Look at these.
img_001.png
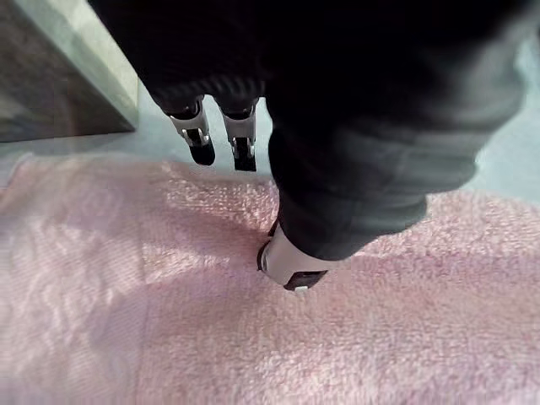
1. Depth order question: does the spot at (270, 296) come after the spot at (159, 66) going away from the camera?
yes
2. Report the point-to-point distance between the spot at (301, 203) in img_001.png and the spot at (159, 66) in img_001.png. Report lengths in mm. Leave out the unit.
64
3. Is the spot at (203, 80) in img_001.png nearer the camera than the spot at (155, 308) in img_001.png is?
yes
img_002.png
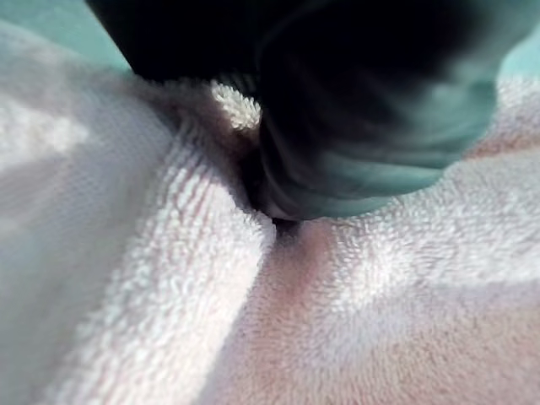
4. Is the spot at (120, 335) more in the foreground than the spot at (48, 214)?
yes
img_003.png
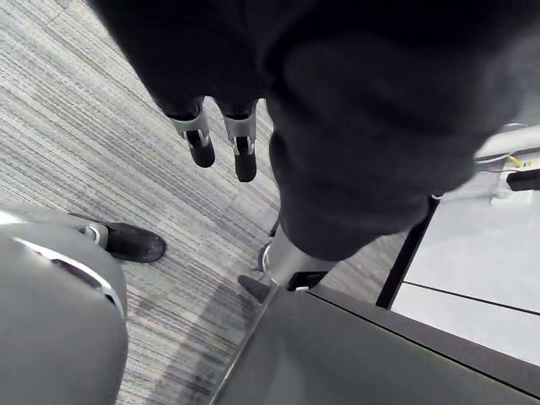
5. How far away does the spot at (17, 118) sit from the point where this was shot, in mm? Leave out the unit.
474
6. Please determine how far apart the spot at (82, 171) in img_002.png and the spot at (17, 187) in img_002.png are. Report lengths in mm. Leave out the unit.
34
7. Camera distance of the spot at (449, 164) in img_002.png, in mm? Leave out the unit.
66
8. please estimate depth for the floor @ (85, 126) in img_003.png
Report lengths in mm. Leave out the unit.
516
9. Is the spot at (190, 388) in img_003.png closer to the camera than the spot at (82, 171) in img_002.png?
no
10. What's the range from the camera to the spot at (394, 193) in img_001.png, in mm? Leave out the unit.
61
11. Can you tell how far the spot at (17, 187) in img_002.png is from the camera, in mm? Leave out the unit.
107
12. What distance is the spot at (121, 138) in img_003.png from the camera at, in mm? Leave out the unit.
540
